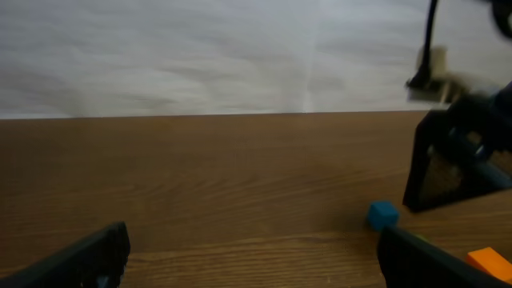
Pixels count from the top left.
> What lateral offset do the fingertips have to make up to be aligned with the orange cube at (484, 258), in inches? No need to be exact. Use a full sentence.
Seen from the wrist camera, the orange cube at (484, 258) is offset from the fingertips by 8 inches right.
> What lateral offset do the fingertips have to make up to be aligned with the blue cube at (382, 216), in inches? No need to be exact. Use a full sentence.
Seen from the wrist camera, the blue cube at (382, 216) is offset from the fingertips by 6 inches right.
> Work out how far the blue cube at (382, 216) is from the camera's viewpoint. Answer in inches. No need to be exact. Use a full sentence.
In this image, the depth of the blue cube at (382, 216) is roughly 13 inches.
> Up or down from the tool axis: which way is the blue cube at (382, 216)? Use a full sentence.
In the gripper's own frame, the vertical direction toward the blue cube at (382, 216) is down.
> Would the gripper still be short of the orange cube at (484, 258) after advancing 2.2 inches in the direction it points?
yes
